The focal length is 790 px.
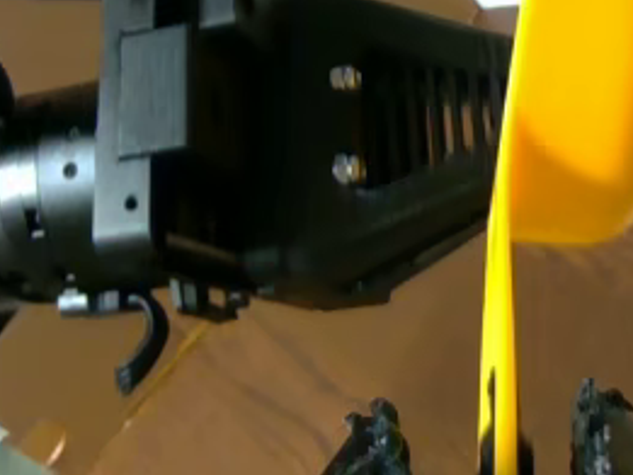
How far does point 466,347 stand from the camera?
0.644 meters

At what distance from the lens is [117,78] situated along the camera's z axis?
0.531 ft

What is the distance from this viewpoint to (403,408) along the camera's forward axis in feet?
2.151

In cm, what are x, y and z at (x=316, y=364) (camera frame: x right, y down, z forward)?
(0.4, 12.3, 78.8)

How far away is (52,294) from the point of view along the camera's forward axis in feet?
0.680

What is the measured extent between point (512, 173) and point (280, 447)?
2.165 ft

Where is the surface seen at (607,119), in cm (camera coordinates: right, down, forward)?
(4.5, -1.8, 11.5)

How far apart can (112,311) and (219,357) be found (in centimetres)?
74.6

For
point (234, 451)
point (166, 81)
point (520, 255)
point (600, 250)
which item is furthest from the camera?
point (234, 451)

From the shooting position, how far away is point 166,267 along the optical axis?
0.163 m

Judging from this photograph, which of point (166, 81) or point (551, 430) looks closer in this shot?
point (166, 81)

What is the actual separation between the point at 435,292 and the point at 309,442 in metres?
0.173

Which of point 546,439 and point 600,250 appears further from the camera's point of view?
point 600,250

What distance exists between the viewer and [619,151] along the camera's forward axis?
116 mm

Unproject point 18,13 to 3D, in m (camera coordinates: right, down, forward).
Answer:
(-0.303, -0.234, 0.869)

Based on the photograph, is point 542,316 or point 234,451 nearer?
point 542,316

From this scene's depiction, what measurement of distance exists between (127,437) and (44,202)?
0.833 meters

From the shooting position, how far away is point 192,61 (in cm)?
15.7

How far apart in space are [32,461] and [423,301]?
0.524 m

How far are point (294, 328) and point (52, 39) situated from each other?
15.80 inches

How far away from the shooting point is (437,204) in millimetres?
158

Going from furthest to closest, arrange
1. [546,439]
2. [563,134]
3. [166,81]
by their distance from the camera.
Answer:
[546,439]
[166,81]
[563,134]

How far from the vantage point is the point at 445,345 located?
2.187 ft
